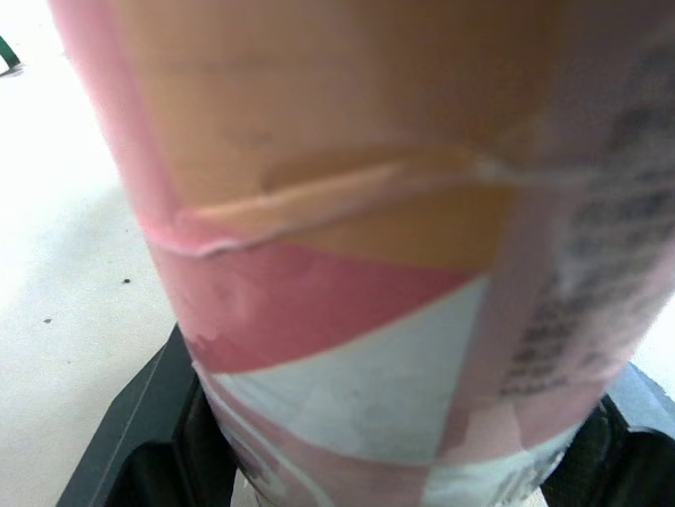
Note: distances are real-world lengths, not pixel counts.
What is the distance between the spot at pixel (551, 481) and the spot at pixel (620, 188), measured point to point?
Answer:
0.053 m
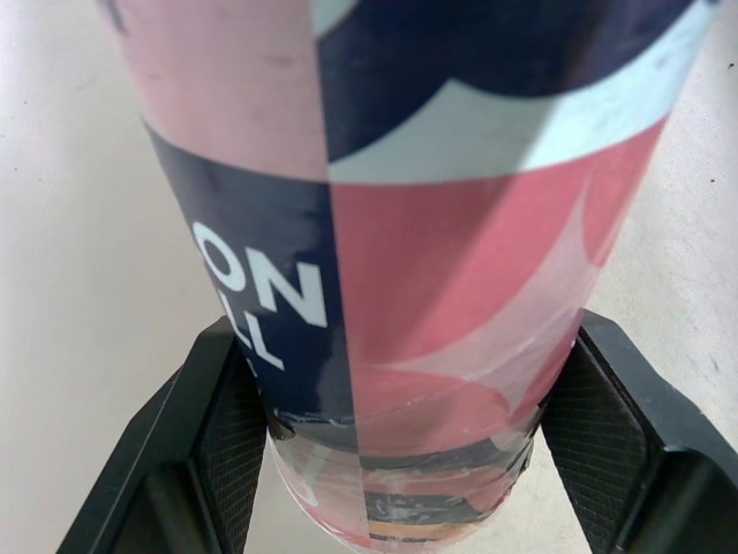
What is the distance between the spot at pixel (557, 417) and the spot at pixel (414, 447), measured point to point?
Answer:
0.030 m
